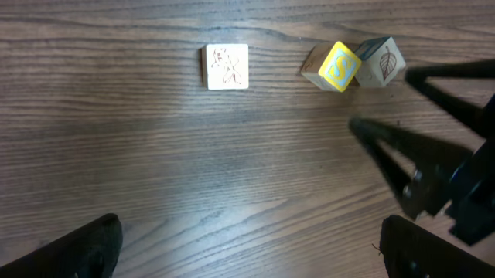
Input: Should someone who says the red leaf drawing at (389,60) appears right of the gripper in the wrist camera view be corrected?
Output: no
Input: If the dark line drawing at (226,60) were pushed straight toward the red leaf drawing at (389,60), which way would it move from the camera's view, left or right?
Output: right
